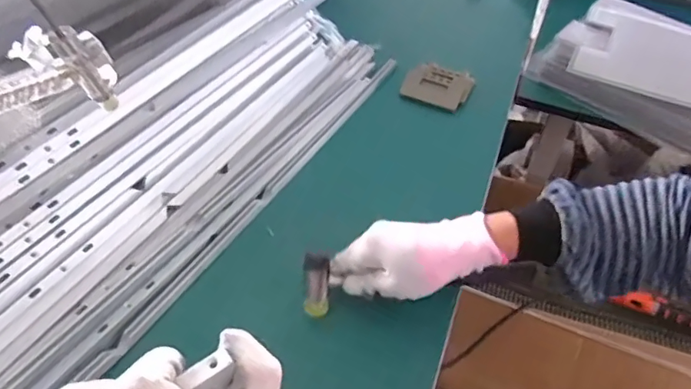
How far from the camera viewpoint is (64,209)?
45.1cm

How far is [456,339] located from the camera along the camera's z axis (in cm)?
72.2

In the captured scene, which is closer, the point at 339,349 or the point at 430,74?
the point at 339,349

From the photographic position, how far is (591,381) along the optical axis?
0.687 metres

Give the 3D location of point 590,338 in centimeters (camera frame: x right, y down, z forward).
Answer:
(34.9, 20.4, 68.3)

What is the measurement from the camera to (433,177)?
779mm

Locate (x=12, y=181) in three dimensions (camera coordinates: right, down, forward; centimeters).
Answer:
(-27.8, -1.1, 43.4)

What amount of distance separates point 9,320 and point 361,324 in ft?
0.943

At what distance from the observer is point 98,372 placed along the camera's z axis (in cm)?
44.1

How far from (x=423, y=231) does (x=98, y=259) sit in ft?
0.947

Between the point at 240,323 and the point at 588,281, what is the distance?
0.320 meters

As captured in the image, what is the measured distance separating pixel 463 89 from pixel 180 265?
0.449 m

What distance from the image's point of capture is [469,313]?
718 mm

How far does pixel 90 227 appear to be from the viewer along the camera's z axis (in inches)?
18.09

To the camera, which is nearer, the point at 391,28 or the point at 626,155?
the point at 626,155

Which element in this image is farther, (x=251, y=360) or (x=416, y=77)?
(x=416, y=77)

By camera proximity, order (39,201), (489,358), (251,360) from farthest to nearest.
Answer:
(489,358) → (39,201) → (251,360)

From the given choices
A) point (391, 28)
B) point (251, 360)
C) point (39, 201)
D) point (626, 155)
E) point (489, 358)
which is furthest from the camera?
point (391, 28)

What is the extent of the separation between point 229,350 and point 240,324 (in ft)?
0.844

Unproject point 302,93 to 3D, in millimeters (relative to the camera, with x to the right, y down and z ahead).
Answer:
(-60, -146, 713)

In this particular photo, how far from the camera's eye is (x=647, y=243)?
39.4 cm

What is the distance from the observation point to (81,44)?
9.37 inches

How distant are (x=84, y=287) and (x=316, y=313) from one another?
0.200 meters
